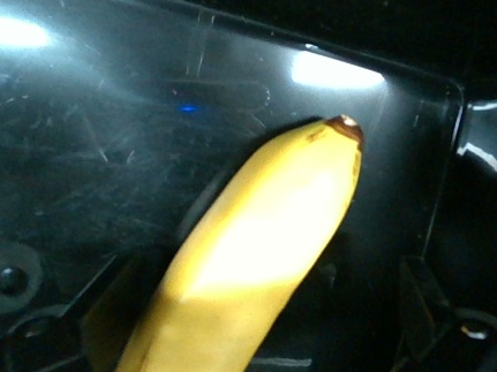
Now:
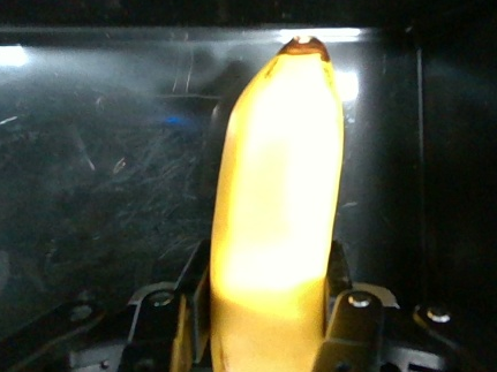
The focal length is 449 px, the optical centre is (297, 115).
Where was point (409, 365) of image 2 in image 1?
on the gripper
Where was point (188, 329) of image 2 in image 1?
on the gripper
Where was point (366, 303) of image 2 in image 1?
on the gripper
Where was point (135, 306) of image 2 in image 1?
on the gripper
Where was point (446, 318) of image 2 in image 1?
on the gripper
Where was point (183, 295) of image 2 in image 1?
on the gripper
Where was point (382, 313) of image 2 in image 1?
on the gripper
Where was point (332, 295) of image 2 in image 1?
on the gripper
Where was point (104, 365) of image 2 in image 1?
on the gripper
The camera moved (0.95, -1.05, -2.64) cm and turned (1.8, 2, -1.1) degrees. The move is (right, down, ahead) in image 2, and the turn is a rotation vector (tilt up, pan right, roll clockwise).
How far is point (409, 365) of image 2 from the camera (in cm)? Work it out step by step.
Same point in image 1: it moves with the camera, so can't triangulate
Depth ≈ 10.5 cm
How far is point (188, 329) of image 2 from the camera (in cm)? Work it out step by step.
Same point in image 1: it moves with the camera, so can't triangulate
Depth ≈ 12.0 cm
